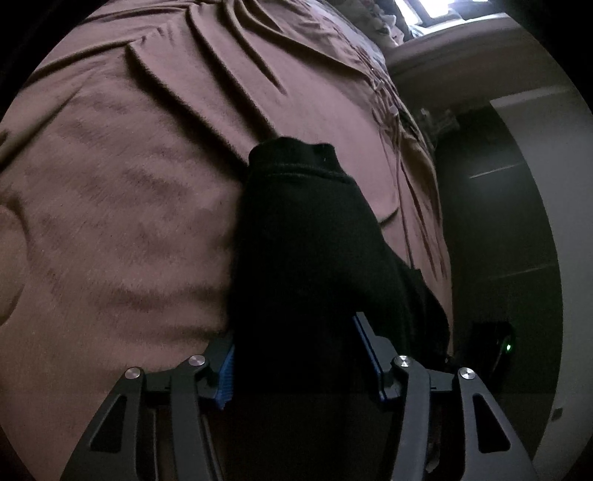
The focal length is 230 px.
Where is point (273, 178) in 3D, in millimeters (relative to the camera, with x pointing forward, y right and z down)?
(114, -13, -40)

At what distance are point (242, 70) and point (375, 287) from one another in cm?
19.9

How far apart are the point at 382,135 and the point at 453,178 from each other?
127.9 cm

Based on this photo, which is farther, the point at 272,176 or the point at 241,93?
the point at 241,93

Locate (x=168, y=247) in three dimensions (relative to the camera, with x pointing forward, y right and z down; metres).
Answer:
(0.090, -0.058, -0.004)

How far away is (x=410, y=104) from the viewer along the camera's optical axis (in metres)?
1.127

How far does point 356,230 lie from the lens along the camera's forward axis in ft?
0.404

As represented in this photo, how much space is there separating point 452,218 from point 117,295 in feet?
5.281

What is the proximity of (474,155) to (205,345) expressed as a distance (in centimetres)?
176.4

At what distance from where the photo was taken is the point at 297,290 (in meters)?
0.103

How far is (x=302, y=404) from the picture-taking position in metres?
0.088

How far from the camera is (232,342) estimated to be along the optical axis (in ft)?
0.306

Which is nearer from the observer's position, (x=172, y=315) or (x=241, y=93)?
(x=172, y=315)

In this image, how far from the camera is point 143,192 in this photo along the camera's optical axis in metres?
0.084

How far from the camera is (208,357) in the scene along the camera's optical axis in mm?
79

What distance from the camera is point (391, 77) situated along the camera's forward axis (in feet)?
3.192

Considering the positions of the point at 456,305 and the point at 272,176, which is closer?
the point at 272,176

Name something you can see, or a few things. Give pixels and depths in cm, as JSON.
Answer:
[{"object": "brown velvety bedspread", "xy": [122, 207], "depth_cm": 7.6}, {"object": "black knitted garment", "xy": [307, 236], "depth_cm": 10.8}]
